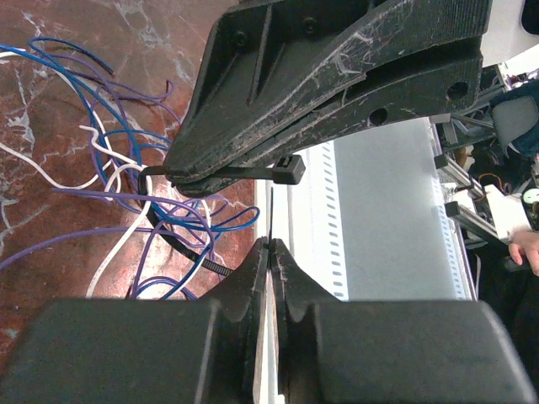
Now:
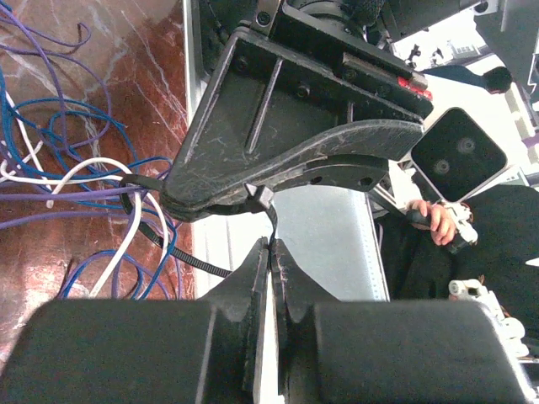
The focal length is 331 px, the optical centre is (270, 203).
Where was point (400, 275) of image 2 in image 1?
[504, 317]
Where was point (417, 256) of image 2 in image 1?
[527, 296]
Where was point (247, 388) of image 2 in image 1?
on the gripper
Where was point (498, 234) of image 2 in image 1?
out of view
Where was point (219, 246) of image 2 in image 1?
hidden
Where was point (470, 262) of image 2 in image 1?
out of view
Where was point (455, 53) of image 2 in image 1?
out of view
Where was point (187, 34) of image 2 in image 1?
hidden
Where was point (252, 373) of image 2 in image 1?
on the gripper
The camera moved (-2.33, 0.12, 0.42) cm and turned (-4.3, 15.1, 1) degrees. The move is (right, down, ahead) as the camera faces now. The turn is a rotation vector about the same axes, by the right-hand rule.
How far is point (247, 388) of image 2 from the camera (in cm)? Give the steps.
Match in image 1: it moves with the camera, so can't triangulate
Depth by eye ~ 6.4 cm
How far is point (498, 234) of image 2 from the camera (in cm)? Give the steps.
Match in image 1: out of view, so can't triangulate
Depth by eye ~ 95.9 cm
